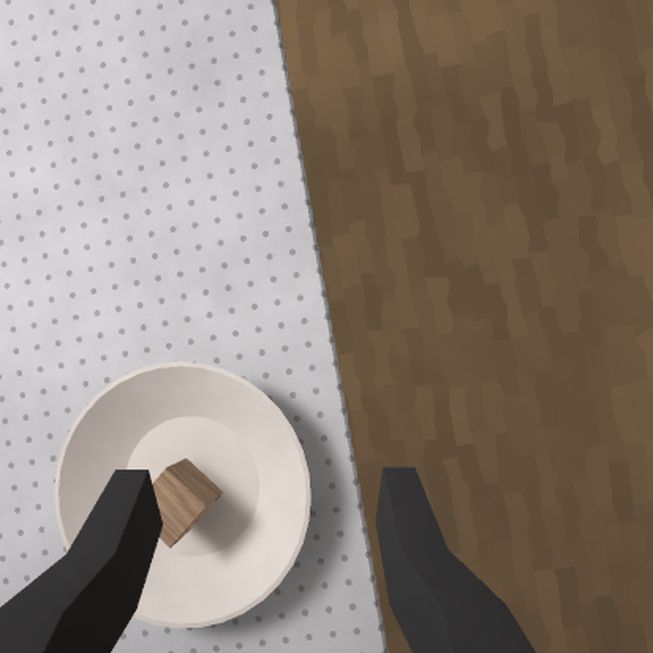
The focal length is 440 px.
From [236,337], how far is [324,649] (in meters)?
0.218

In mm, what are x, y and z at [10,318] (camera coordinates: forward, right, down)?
(318, -230, -4)

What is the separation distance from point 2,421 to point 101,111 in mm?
236

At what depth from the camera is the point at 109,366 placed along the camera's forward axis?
0.309 m

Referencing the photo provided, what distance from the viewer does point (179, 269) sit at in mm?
315

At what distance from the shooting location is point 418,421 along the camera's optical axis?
3.974 ft

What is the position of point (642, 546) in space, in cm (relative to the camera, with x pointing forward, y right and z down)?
(113.7, 83.1, 58.4)

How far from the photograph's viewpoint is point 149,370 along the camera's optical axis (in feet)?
0.923

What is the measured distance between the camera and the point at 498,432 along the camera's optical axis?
1195 mm

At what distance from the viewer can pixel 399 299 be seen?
4.125 ft

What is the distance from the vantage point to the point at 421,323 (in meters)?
1.245

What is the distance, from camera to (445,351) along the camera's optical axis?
48.49 inches

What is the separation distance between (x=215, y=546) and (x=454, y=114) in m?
1.335

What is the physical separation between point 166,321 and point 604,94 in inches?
57.14
